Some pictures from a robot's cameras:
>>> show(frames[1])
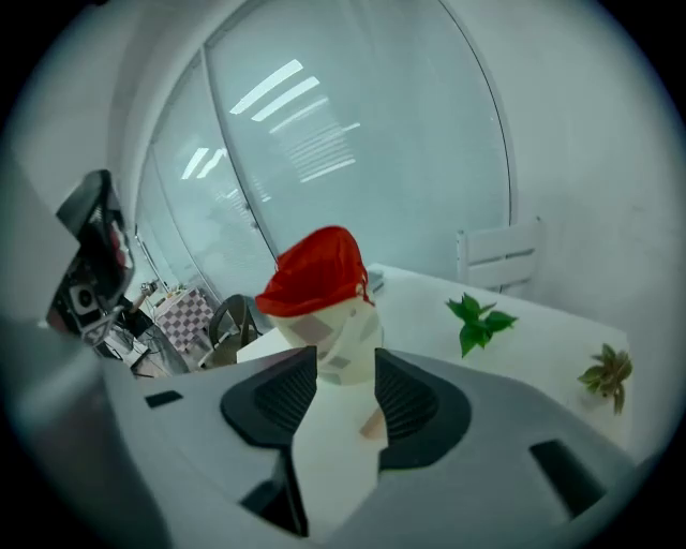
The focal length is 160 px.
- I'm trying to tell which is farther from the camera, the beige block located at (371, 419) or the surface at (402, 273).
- the surface at (402, 273)
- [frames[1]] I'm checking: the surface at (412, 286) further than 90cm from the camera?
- no
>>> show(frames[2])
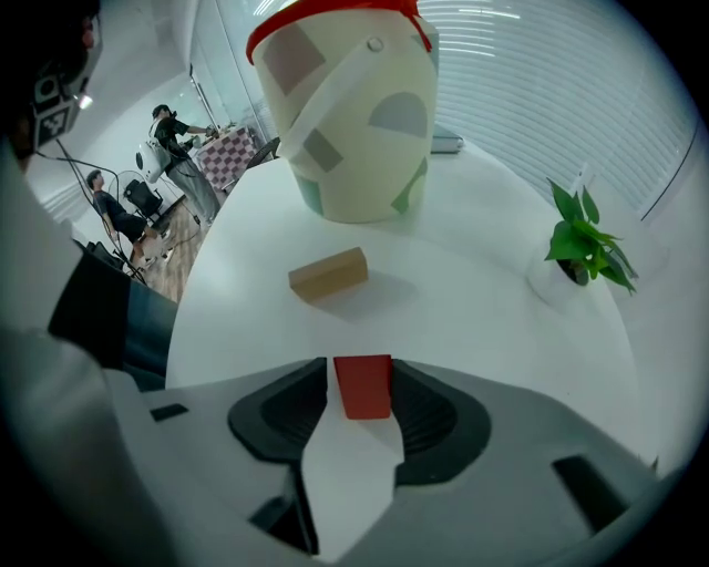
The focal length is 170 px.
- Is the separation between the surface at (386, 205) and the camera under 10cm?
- no
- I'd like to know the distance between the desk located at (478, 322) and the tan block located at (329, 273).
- 12.5cm
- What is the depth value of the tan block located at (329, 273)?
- 12.1cm
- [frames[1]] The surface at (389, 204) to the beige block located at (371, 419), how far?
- 59.6cm
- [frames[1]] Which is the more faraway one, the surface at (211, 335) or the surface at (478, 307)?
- the surface at (211, 335)
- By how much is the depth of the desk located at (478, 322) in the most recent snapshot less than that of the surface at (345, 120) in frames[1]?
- 32.3cm
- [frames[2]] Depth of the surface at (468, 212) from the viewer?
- 17.9cm
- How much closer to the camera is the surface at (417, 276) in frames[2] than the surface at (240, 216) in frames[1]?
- 62.8cm
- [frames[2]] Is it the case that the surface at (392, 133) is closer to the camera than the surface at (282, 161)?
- yes
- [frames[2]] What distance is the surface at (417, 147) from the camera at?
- 12.2cm
